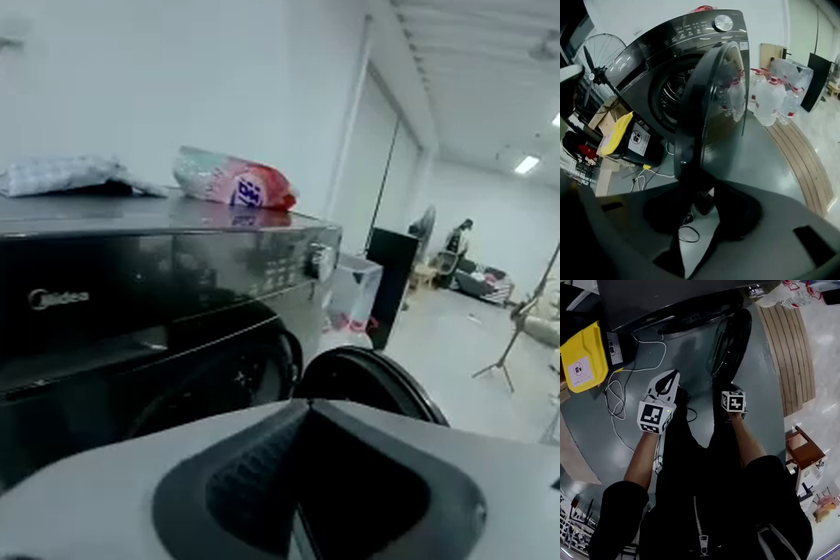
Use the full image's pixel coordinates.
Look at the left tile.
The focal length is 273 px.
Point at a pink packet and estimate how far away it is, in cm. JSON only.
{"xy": [237, 184], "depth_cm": 53.0}
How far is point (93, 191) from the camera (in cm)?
35.2
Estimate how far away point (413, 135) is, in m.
4.194
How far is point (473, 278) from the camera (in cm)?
464.9
